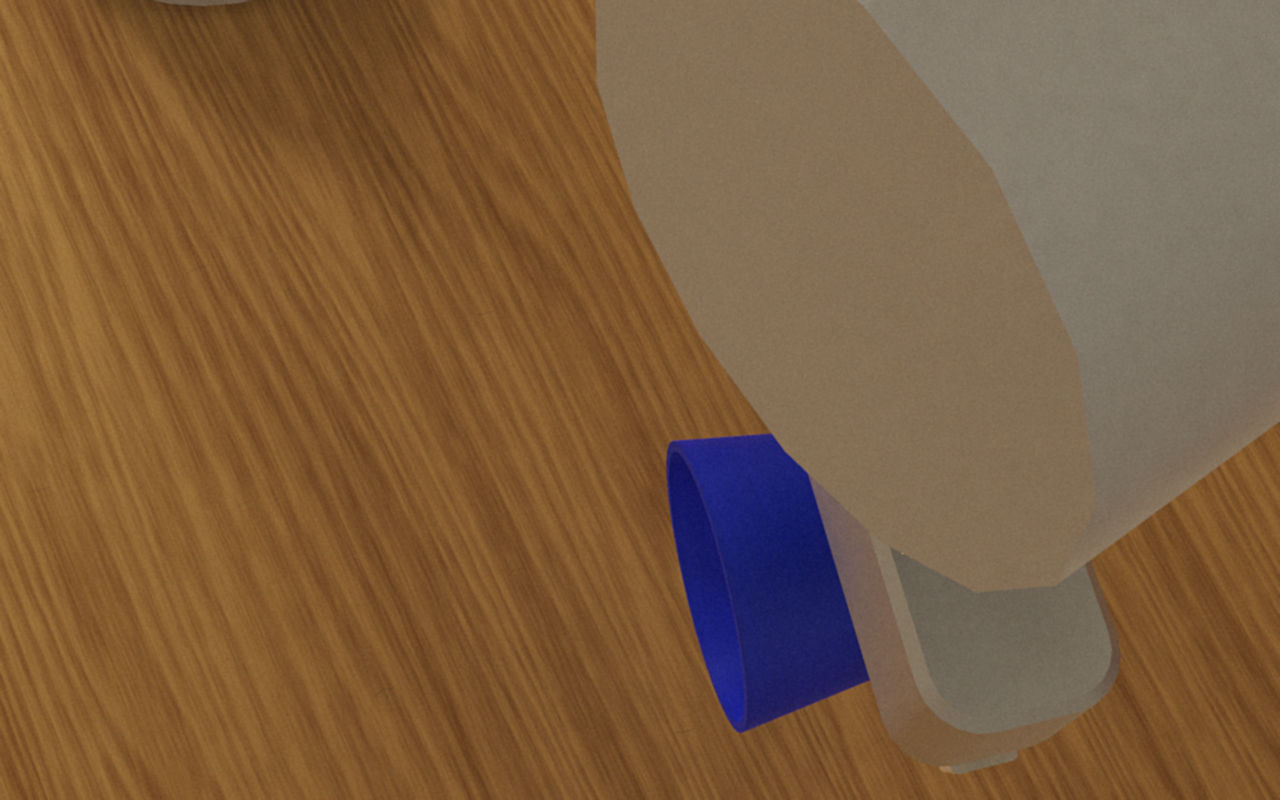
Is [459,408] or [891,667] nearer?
[891,667]

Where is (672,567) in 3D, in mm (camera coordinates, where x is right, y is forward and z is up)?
(11, 625, -57)

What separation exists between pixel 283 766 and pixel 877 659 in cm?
24.7

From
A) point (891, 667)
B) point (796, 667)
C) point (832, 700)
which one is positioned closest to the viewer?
point (891, 667)

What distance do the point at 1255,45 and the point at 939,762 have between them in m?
0.231

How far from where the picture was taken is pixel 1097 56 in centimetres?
21.3

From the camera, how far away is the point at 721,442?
0.500 meters

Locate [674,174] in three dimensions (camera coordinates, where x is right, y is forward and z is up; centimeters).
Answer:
(0.5, 28.4, 3.5)

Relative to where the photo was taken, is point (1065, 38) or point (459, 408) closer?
point (1065, 38)

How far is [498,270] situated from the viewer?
650 mm

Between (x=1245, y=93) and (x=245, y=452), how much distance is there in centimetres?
45.0

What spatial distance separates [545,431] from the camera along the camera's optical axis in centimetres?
63.4

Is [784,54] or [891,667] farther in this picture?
[891,667]

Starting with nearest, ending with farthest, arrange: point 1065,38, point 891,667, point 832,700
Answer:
point 1065,38
point 891,667
point 832,700

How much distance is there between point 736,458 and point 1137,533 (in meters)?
0.227

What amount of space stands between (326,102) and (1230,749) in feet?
1.289

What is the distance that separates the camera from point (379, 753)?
0.591 metres

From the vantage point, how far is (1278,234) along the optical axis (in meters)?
0.224

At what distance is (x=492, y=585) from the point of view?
614 millimetres

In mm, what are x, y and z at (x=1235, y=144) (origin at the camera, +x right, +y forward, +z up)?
(71, 219, 31)

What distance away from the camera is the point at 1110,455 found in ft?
0.736

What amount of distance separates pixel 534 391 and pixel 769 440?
0.511ft

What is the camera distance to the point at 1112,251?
21.3 cm
